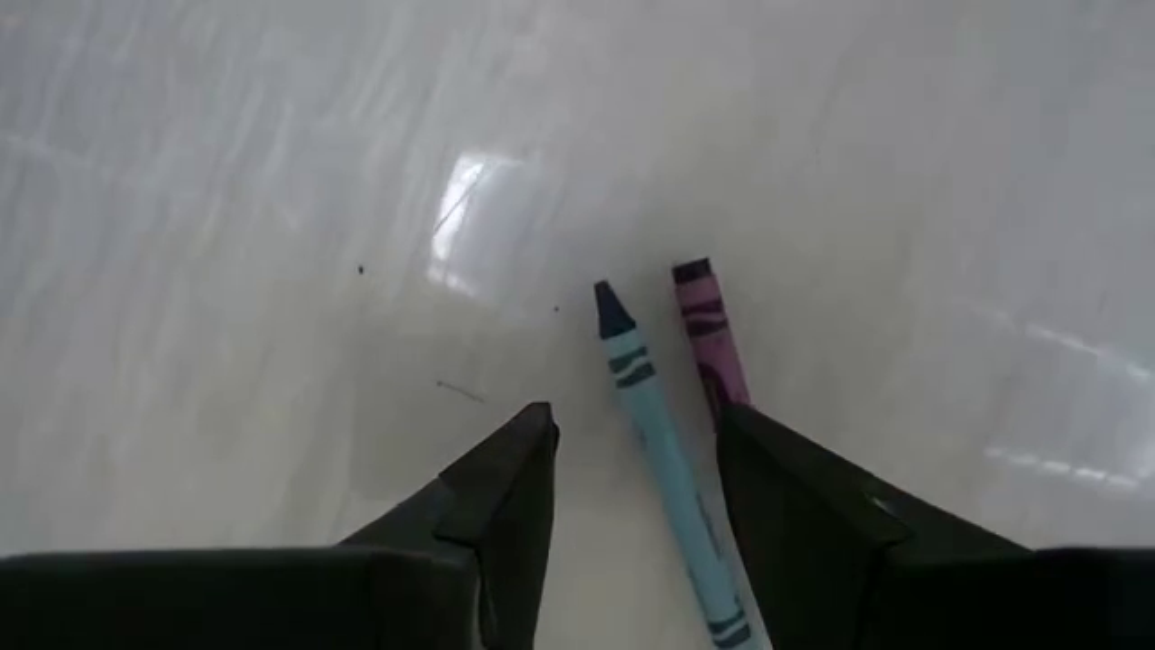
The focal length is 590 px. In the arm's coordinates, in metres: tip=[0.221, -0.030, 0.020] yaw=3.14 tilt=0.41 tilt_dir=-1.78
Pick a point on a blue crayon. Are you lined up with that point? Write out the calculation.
Blue crayon: pixel (666, 454)
Spot straight below the gripper: (631, 428)
Offset right in the image ≈ 0.007 m
Offset up in the image ≈ -0.005 m
Image right, in the arm's axes = (cos(yaw), sin(yaw)) = (cos(3.14), sin(3.14)) = (-1.000, 0.002)
Image up, in the arm's axes = (-sin(yaw), cos(yaw)) = (-0.002, -1.000)
Move = offset right * image right + offset up * image up = 0.007 * (-1.000, 0.002) + (-0.005) * (-0.002, -1.000) = (-0.007, 0.005) m
Target = tip + move = (0.221, -0.030) + (-0.007, 0.005) = (0.214, -0.025) m
Distance to move = sqrt((-0.007)^2 + 0.005^2) = 0.009 m
Lined up (within 0.02 m)? 0.009 < 0.02, so yes
